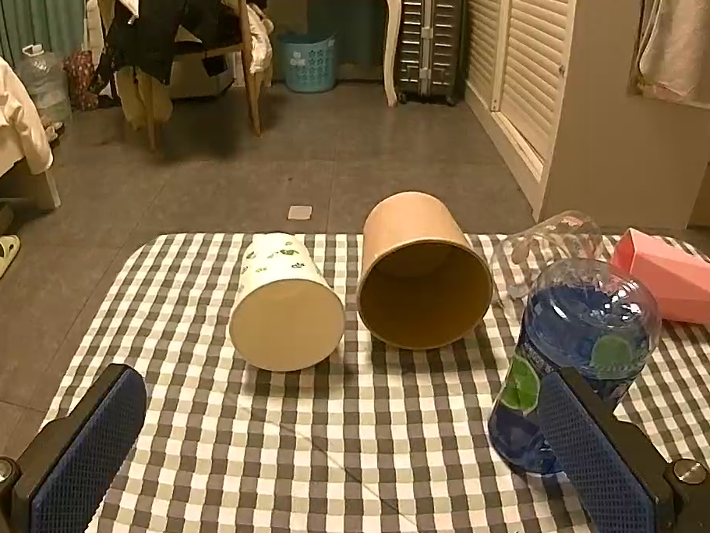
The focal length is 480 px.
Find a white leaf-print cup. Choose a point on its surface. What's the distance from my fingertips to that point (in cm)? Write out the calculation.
Where the fingertips would meet: at (340, 358), depth ≈ 13.1 cm
White leaf-print cup: at (287, 312), depth ≈ 28.5 cm
Forward = object depth - fingertip depth = 28.5 - 13.1 = 15.4 cm
Right of the fingertips ≈ -3.2 cm
Down from the fingertips ≈ 1.3 cm
Straight-line distance = √(forward² + right² + down²) = √(15.4² + (-3.2)² + 1.3²) = 15.8 cm
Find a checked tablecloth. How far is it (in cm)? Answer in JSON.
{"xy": [328, 519], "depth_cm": 21.7}
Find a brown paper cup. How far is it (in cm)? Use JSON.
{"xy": [423, 285], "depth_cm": 36.3}
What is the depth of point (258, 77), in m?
1.948
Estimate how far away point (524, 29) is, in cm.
159.7
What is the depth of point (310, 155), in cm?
184.7
